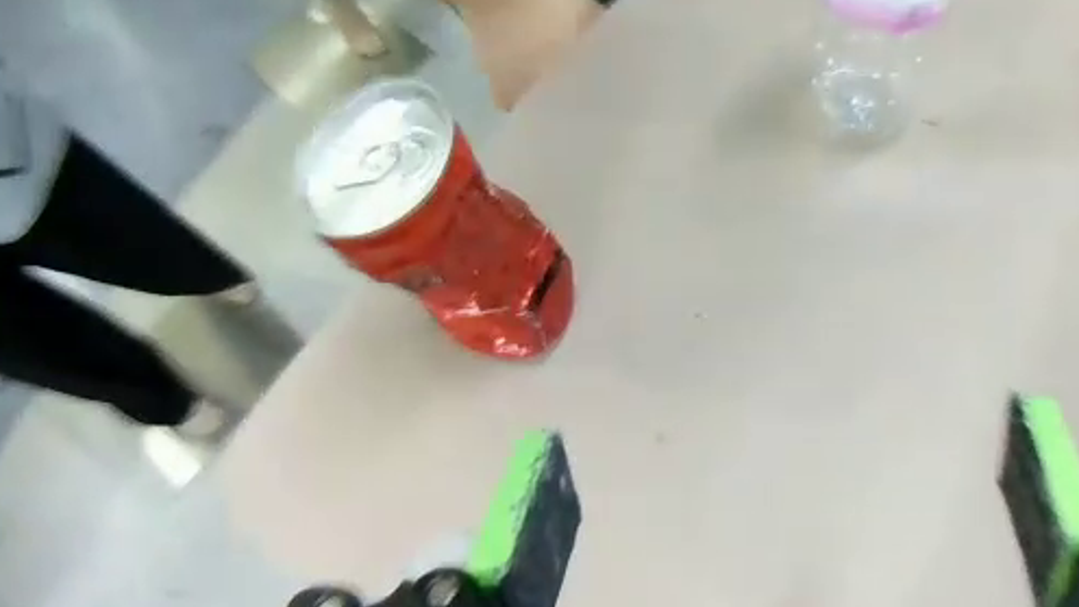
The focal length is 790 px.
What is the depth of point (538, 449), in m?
0.127
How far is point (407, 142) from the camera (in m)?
0.206
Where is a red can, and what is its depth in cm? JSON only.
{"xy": [433, 225], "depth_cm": 20.6}
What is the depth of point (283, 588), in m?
1.036
